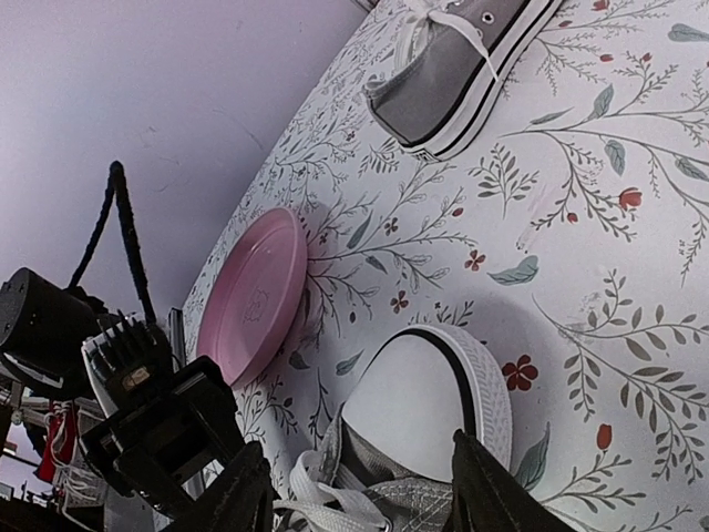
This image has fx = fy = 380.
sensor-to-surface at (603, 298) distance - 13.3 cm.
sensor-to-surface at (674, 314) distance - 10.6 cm.
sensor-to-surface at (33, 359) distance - 17.0 cm.
